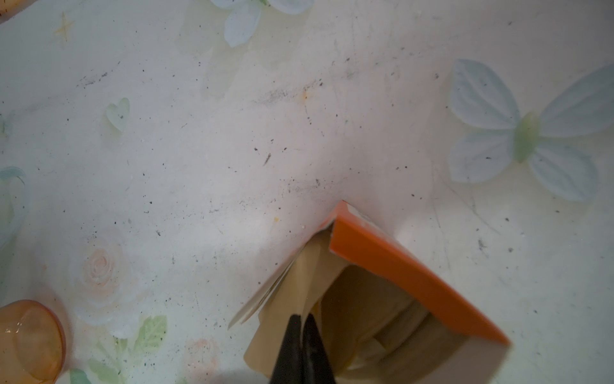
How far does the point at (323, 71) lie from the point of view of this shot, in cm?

18.0 centimeters

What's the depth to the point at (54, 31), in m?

0.262 meters

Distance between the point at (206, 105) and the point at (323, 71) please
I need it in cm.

11.5 centimeters

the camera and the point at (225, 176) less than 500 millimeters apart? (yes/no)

Yes

